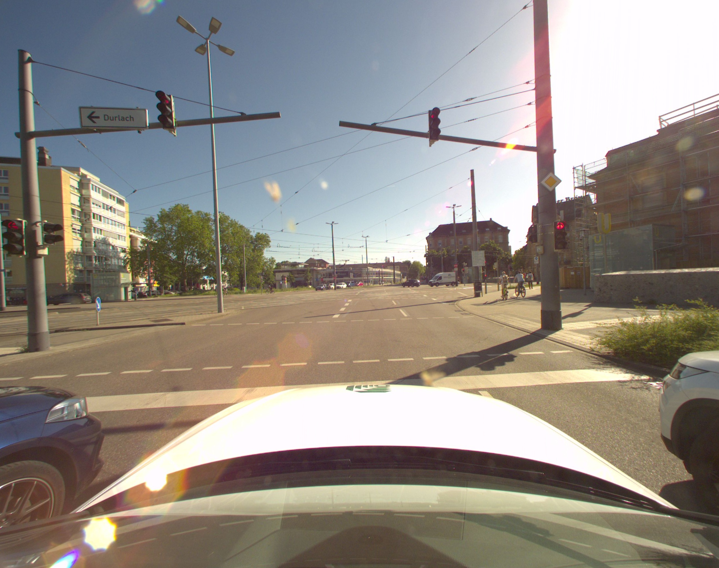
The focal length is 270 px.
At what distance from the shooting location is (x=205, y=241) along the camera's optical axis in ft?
187

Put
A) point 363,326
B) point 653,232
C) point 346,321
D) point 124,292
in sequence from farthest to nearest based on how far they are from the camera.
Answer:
point 124,292 > point 653,232 > point 346,321 > point 363,326

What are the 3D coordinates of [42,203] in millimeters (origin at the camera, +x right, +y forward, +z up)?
(-8135, 6801, 1980)

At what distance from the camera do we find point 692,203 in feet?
69.6

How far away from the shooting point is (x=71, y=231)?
156 feet

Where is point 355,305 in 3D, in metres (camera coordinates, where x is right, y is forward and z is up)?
(-0.62, 17.75, -1.52)

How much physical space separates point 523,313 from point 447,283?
4236cm

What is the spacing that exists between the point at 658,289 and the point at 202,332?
701 inches

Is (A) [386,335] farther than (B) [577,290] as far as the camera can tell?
No

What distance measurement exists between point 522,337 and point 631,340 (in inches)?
92.5

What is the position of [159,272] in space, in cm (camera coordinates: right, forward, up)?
(-3956, 5188, 189)

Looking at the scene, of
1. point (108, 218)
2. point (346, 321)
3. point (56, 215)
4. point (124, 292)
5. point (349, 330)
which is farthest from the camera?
point (108, 218)

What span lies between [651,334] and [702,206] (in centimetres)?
2549

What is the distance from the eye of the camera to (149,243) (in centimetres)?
5598

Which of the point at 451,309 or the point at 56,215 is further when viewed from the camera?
the point at 56,215

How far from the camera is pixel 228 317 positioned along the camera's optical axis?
12.9 meters

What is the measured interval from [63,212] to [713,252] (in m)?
81.7

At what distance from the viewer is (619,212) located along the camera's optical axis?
989 inches

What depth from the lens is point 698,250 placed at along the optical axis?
69.4ft

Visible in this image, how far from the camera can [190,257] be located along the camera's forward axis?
226 ft

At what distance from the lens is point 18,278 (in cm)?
4435

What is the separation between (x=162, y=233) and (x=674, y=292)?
257 feet

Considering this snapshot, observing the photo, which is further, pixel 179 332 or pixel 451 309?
pixel 451 309
